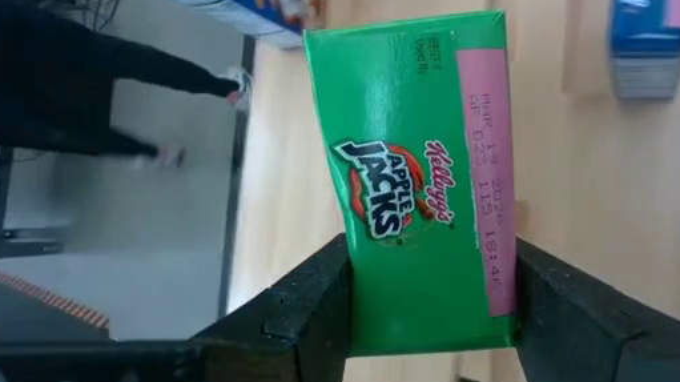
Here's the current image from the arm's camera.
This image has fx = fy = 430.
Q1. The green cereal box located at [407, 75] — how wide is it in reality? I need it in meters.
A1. I'd say 0.034 m.

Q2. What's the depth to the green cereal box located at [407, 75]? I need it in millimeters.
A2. The camera is 82 mm from the green cereal box located at [407, 75].

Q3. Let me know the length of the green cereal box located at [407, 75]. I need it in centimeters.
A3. It's 6.5 cm long.

